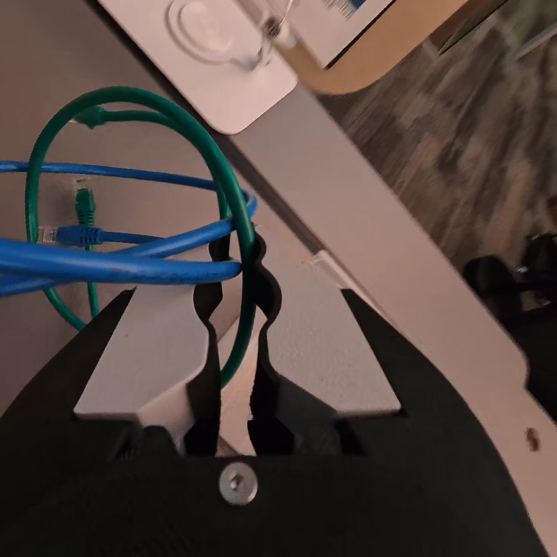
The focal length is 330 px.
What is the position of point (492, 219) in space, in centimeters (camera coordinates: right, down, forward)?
(126.0, -36.6, 210.9)

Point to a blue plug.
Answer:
[75,235]

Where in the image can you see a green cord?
[122, 99]

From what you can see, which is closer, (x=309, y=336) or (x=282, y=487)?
(x=282, y=487)

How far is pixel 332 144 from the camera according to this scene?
0.440m

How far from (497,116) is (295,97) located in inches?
107.41

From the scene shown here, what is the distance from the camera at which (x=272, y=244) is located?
0.118 meters

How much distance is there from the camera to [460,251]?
1.857 metres

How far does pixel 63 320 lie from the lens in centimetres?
23.9

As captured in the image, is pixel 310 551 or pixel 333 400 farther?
pixel 333 400

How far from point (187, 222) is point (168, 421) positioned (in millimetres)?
264

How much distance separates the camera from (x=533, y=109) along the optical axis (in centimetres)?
285.0

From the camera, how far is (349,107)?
162.4 centimetres

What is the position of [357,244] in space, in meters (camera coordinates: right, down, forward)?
(0.096, -0.045, 0.428)

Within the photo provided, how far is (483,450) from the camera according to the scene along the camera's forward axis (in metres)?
0.065

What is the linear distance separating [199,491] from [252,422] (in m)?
0.273

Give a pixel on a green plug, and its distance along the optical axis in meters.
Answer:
[85, 206], 0.238 meters

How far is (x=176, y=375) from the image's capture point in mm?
71

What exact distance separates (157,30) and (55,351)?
0.335 m
